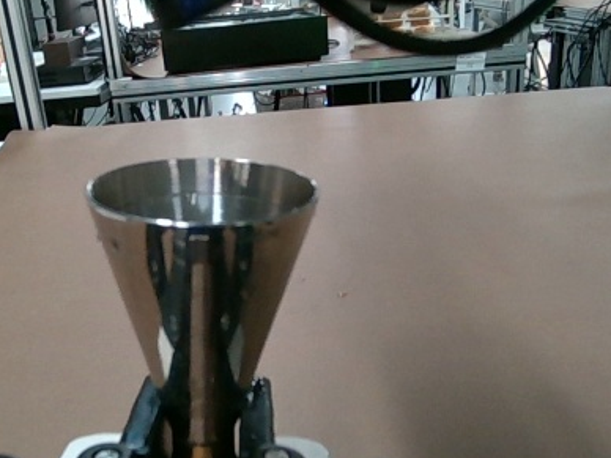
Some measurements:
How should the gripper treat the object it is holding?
Keep it upright and move it slowly, in case there is anything inside that could spill.
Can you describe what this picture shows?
A gripper holds a shiny, cone-shaped metal cup in front of a plain brown surface, with metal frames and cables in the background.
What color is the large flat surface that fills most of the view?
Light brown
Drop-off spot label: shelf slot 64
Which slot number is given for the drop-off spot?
Slot 64
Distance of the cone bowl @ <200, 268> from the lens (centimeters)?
10.3 cm
